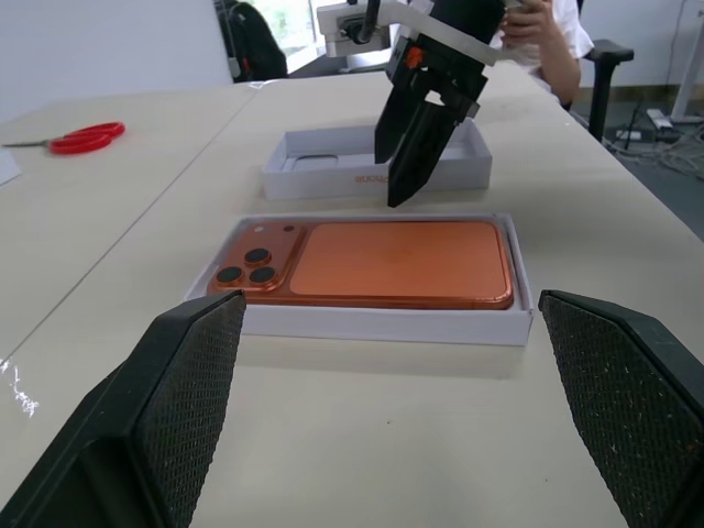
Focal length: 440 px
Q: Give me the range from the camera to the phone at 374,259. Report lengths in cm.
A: approximately 24.2 cm
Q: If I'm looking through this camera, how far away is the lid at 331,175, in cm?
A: approximately 33.9 cm
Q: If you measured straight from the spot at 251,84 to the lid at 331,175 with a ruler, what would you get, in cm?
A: approximately 48.1 cm
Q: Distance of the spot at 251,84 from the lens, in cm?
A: approximately 72.7 cm
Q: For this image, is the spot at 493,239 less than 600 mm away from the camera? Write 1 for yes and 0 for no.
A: 1
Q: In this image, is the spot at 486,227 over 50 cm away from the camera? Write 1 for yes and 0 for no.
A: 0
